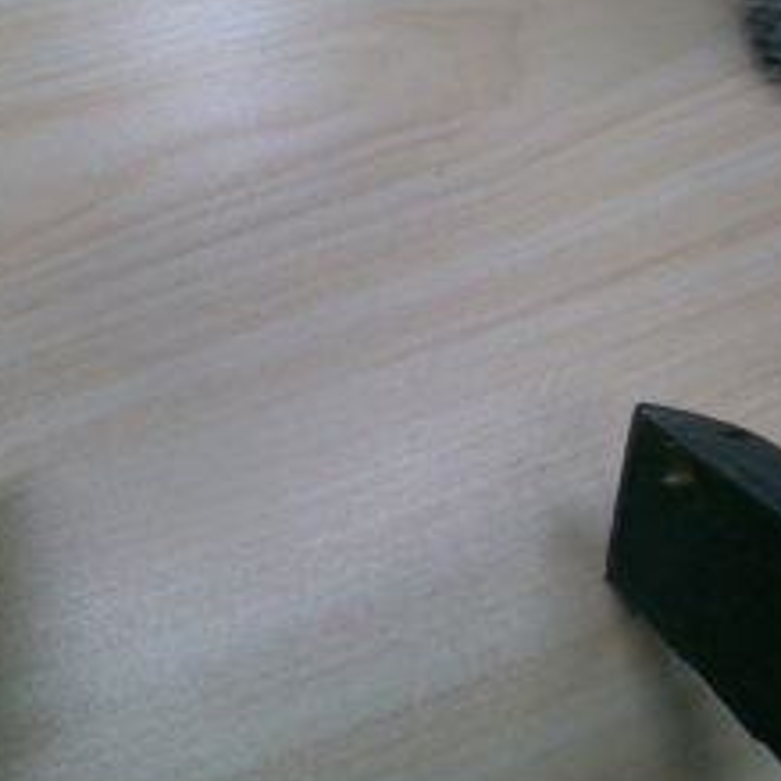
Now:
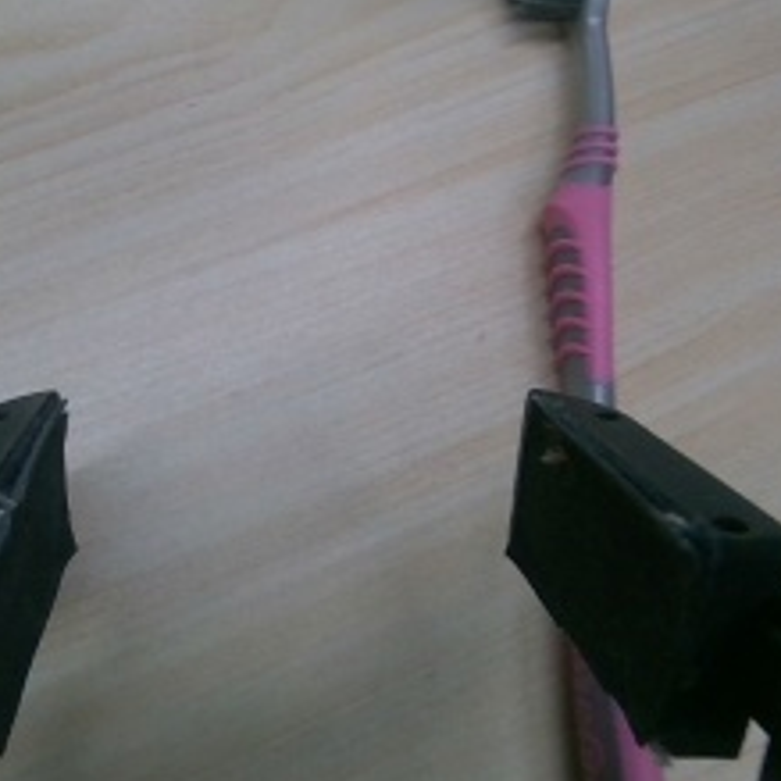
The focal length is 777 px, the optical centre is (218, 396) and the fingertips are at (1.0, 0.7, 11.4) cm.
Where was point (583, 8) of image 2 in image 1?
out of view
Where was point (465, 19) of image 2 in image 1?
[719, 84]
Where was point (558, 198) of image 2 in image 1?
out of view
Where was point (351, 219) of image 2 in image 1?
[637, 278]
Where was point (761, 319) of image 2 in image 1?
out of view
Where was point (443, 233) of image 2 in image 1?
[751, 290]
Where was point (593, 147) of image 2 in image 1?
out of view
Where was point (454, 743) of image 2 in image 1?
out of view
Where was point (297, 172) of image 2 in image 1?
[567, 233]
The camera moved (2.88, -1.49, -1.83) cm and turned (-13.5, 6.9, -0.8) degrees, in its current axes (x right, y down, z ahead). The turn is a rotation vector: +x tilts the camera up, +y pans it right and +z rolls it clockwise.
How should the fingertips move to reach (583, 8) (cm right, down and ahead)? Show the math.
In image 1: out of view, so can't triangulate
Estimated depth ≈ 15.1 cm
Right of the camera = (x - centre x) × depth / focal length = (583 - 218) × 15.1 / 777 = 7.1 cm
Down from the camera = (y - centre y) × depth / focal length = (8 - 396) × 15.1 / 777 = -7.5 cm
Offset = (right, down, depth) - fingertips = (7.1, -7.5, 15.1) - (1.0, 0.7, 11.4) = (6.1, -8.2, 3.7) cm
Between the fingers? no
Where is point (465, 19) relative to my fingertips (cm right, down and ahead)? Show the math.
In image 1: (719, 84)
Lens distortion: small
With the camera's turn undone = (719, 84) rotated by (13.5, -6.9, 0.8) degrees = (655, -115)
Shift in x = 655 - 465 = 190 px
Pixels from centre = 655 - 218 = 437 px
Depth = (focal length × move right - pixels from centre × move ahead) / shift = (777 × 2.88 - 437 × (-1.83)) / 190 = (2237.76 - (-799.71)) / 190 = 3037.47 / 190 = 16.0 cm
Right of the camera = (x - centre x) × depth / focal length = (465 - 218) × 16.0 / 777 = 5.1 cm
Down from the camera = (y - centre y) × depth / focal length = (19 - 396) × 16.0 / 777 = -7.8 cm
Offset = (right, down, depth) - fingertips = (5.1, -7.8, 16.0) - (1.0, 0.7, 11.4) = (4.1, -8.5, 4.6) cm
Between the fingers? no
